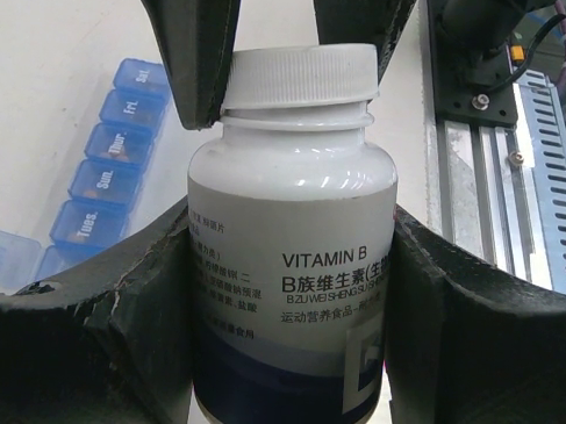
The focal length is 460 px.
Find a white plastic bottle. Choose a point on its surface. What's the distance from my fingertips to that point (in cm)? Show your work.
Where the fingertips would meet: at (291, 205), depth ≈ 14.9 cm
White plastic bottle: at (292, 196), depth ≈ 8.9 cm
Ahead = object depth − fingertip depth = 8.9 − 14.9 = -6.0 cm
Right of the fingertips ≈ 0.0 cm
Down from the fingertips ≈ -0.9 cm
Total distance = √(ahead² + right² + down²) = √((-6.0)² + 0.0² + (-0.9)²) = 6.1 cm
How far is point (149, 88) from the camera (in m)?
0.32
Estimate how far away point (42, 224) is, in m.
0.29
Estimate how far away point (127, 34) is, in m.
0.37
